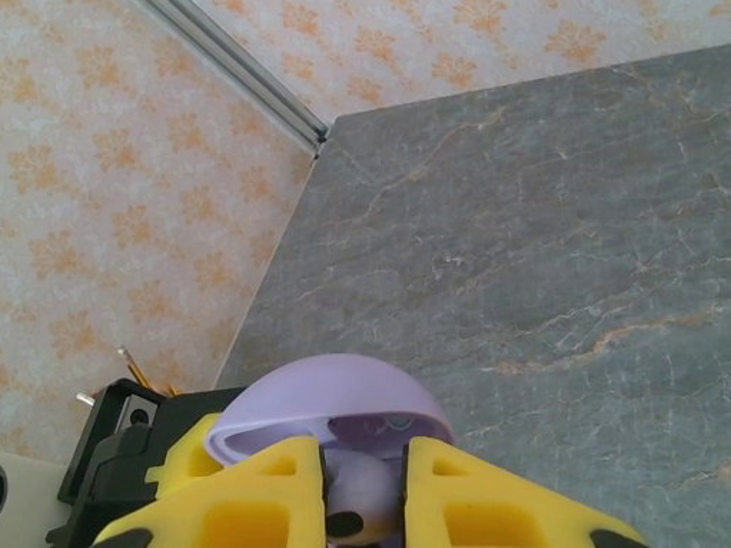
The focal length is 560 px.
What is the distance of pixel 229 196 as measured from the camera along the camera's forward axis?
0.781 meters

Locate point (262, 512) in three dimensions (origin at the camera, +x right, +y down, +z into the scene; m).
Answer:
(-0.013, 0.030, 0.071)

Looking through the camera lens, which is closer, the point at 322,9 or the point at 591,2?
the point at 591,2

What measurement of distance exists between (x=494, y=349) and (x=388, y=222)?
0.216 meters

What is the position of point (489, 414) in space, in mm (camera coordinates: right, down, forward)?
(99, 111, 446)

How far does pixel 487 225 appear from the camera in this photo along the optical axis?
53.7 cm

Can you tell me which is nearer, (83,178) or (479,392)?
(479,392)

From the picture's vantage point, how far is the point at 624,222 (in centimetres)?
44.6

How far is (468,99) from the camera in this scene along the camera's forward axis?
25.15 inches

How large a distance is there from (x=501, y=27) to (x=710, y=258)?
29.6cm

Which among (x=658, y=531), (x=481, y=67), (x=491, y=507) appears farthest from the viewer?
(x=481, y=67)

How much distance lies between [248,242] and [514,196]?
417 millimetres

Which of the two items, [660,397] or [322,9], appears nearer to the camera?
[660,397]

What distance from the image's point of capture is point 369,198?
2.204 feet

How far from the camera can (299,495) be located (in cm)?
7.2

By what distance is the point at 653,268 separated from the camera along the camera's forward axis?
16.35 inches

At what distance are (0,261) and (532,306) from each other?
1.788ft

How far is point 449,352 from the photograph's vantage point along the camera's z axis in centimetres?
49.7

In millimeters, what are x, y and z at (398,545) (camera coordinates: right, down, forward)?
(5, 44, 92)

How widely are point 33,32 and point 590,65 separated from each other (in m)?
0.587

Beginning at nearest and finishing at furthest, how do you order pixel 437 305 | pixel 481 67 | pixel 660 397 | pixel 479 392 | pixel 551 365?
pixel 660 397 → pixel 551 365 → pixel 479 392 → pixel 437 305 → pixel 481 67

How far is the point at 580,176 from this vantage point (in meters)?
0.493

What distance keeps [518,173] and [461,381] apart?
210 mm
